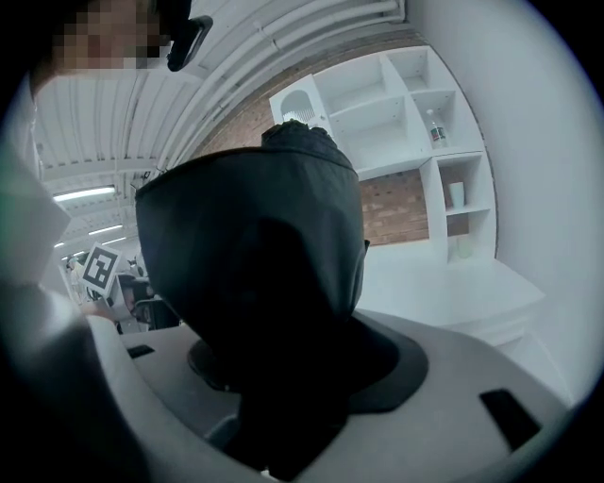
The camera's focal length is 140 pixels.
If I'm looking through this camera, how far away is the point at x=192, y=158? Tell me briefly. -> Approximately 1.630 m.
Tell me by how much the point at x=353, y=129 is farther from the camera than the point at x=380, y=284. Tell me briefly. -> That's about 0.124 m.
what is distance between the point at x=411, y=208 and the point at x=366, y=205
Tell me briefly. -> Roughly 0.289 m in a straight line.
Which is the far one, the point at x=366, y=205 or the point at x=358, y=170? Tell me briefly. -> Looks like the point at x=366, y=205.
